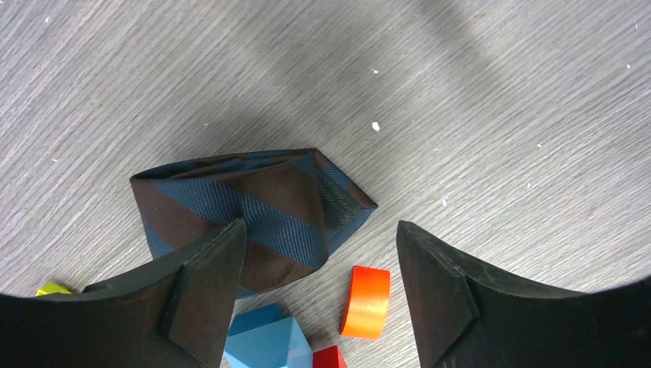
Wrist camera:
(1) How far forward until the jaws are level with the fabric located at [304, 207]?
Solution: ~1.4 centimetres
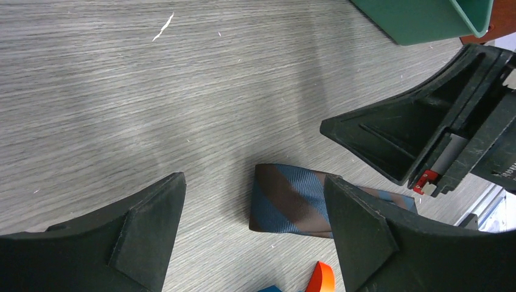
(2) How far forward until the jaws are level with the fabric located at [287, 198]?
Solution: ~1.4 centimetres
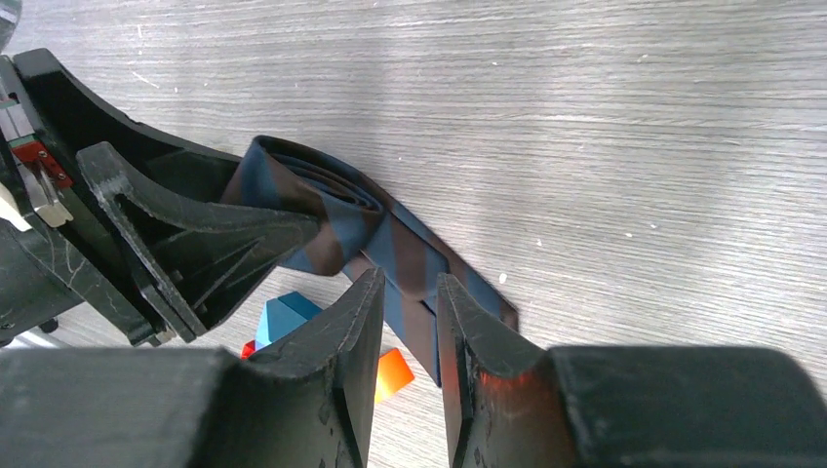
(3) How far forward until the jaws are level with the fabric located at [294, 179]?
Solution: ~7.9 centimetres
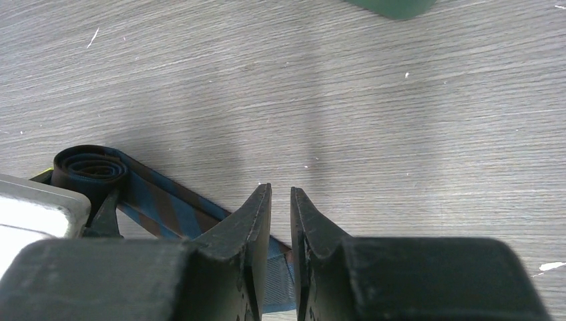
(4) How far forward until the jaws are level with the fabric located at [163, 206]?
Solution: ~5.9 centimetres
